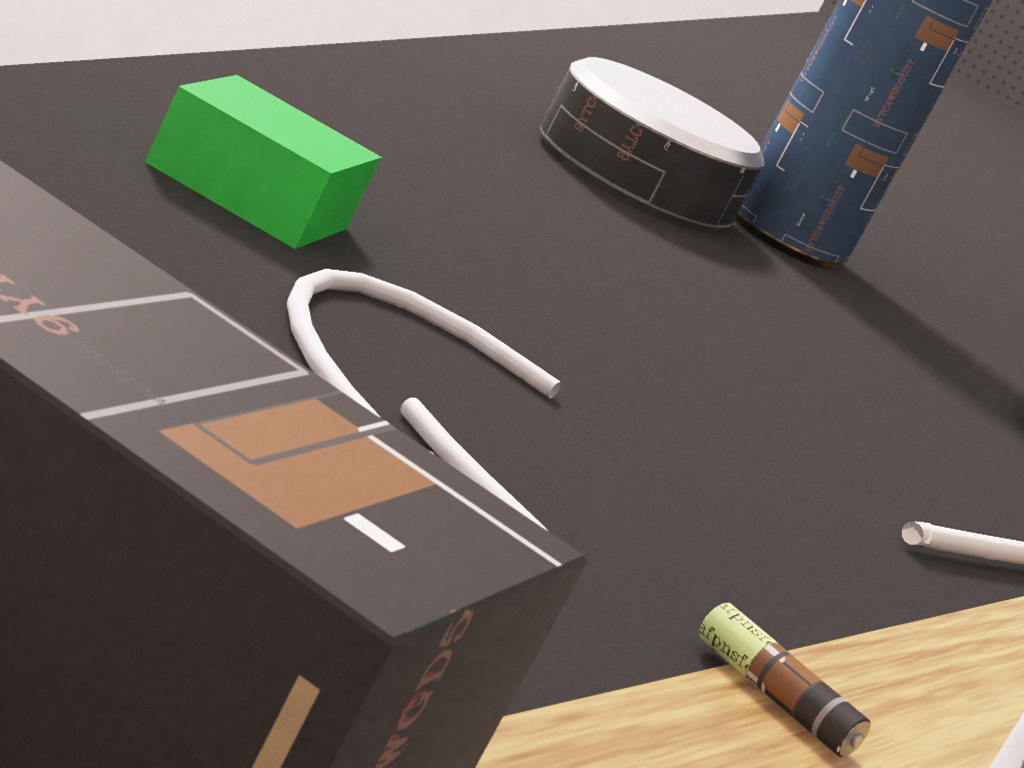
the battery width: 1.0 cm
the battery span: 4.6 cm
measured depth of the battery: 52.6 cm
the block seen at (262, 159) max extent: 6.4 cm
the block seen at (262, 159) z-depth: 66.7 cm
